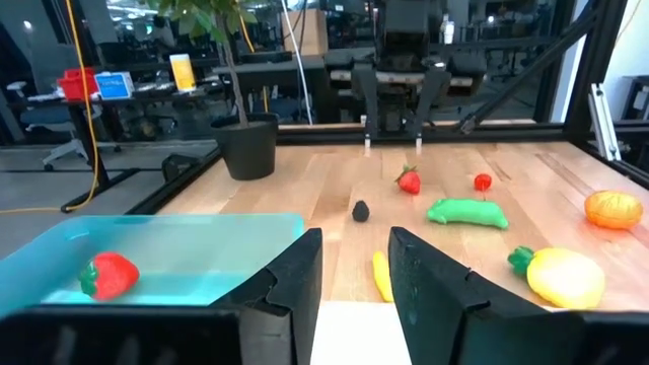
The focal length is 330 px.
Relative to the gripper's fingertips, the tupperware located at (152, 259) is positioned 0.203 meters to the left, 0.142 meters down and 0.212 meters forward.
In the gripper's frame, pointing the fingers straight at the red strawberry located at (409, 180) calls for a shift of 0.112 meters to the right and 0.108 meters down.
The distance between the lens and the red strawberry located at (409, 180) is 0.499 meters.
